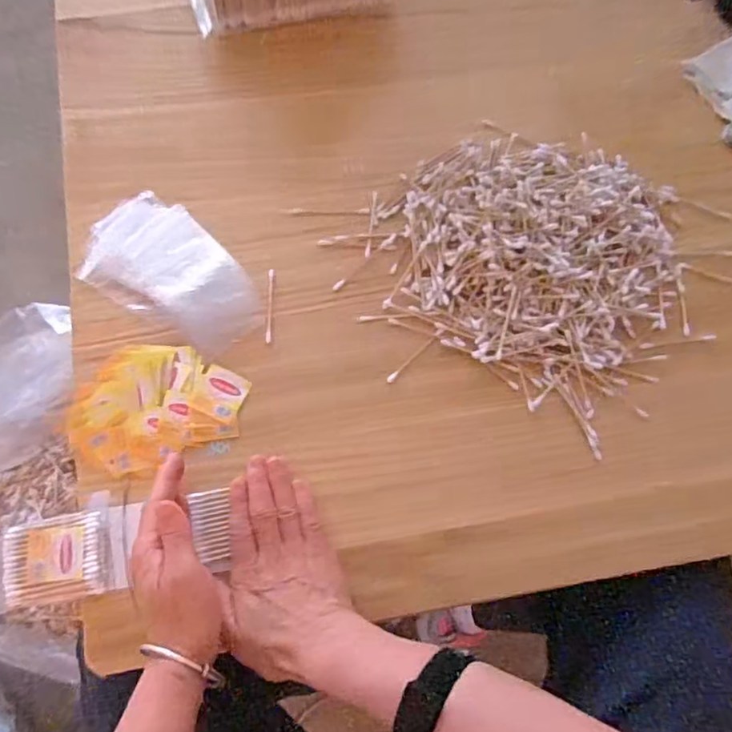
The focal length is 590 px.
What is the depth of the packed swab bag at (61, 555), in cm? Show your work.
Edge pixels: (1, 567), (134, 536)
Actual size ≈ 10.1 cm
Size in pixels = √((134 - 1)² + (567 - 536)²) = 137 px
Depth = focal length × actual size / size in pixels = 590 × 10.1 / 137 = 43.5 cm
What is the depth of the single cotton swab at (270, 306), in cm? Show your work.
Edge pixels: (271, 268), (267, 344)
Actual size ≈ 6.6 cm
Size in pixels = √((271 - 267)² + (344 - 268)²) = 76 px
Depth = focal length × actual size / size in pixels = 590 × 6.6 / 76 = 51.2 cm
